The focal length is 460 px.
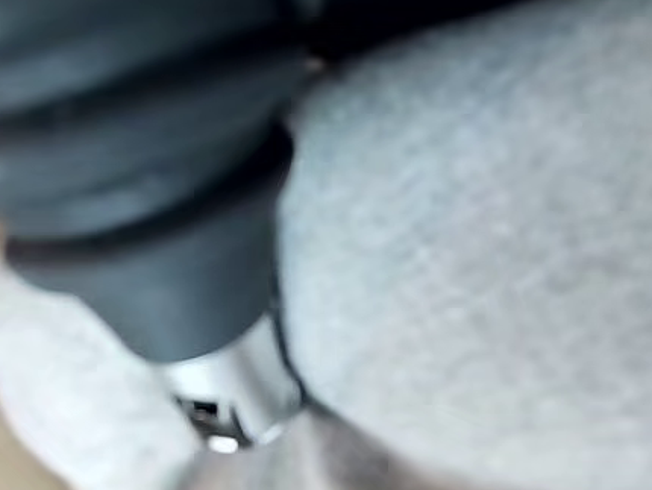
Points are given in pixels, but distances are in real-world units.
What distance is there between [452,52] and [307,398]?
0.06 meters

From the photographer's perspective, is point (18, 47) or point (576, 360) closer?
point (18, 47)

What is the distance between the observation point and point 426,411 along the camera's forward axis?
76mm

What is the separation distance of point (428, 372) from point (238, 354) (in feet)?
0.10

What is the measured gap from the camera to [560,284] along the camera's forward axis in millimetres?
72

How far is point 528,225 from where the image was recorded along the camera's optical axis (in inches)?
2.94

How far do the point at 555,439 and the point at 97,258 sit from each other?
0.225 ft

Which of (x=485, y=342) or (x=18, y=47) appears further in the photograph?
(x=485, y=342)

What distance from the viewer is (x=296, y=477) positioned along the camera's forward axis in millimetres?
98

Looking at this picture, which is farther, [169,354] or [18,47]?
[169,354]

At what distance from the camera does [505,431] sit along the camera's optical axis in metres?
0.07

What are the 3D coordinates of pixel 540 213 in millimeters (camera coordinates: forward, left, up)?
(75, -32, 4)

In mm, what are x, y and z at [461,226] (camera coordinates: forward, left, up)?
(77, -21, 3)

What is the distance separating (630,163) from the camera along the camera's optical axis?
0.07m

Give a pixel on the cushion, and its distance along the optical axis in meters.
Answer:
(532, 299), 0.072 meters

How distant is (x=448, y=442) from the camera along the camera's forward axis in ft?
0.24

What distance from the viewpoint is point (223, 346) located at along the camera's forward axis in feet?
0.23
